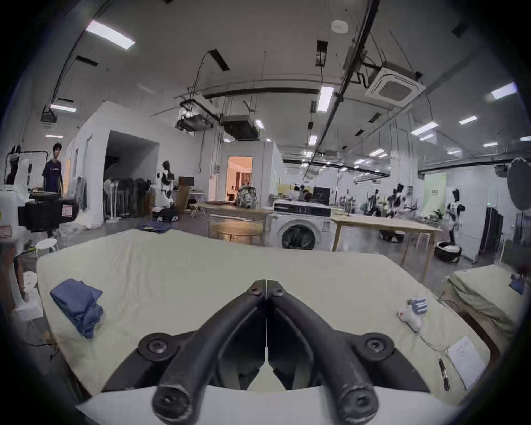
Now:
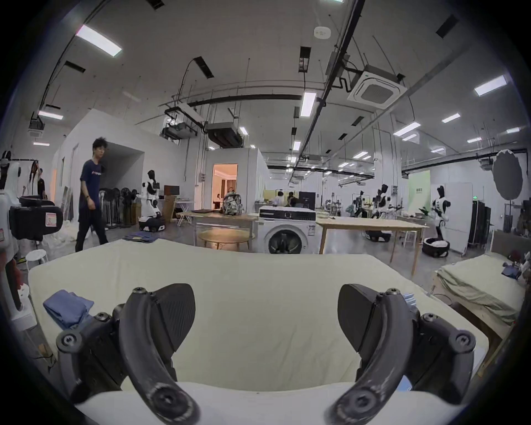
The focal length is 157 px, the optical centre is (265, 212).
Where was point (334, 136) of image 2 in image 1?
[350, 132]
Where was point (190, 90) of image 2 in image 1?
[205, 83]
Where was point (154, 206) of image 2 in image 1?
[168, 196]
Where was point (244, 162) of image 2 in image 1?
[259, 156]
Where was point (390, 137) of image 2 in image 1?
[407, 135]
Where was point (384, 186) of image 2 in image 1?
[400, 185]
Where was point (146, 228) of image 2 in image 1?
[159, 218]
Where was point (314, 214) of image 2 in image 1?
[329, 210]
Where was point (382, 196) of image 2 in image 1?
[397, 196]
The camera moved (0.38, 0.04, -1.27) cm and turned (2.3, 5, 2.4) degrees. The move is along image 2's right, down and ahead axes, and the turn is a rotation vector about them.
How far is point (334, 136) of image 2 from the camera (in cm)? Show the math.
Same point in image 1: (350, 132)
Lens distortion: too large to triangulate
Estimated depth ≈ 804.0 cm
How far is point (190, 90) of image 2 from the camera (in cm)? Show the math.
Same point in image 1: (205, 83)
Lens distortion: too large to triangulate
Estimated depth ≈ 465.9 cm
